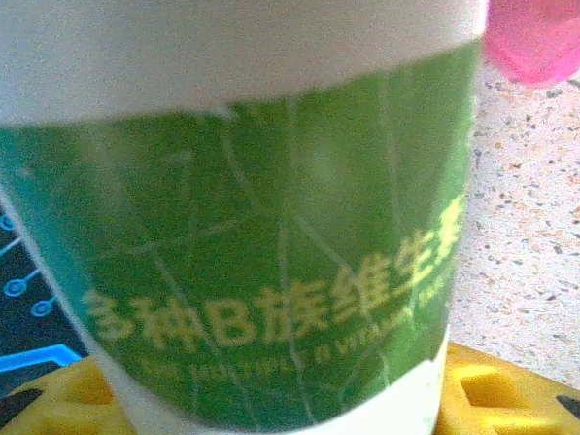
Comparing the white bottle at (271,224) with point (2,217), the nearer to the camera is the white bottle at (271,224).
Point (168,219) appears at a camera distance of 3.8cm.
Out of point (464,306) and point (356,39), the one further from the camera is point (464,306).
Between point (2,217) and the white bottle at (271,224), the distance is 38.8cm.
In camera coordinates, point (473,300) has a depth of 14.8cm.
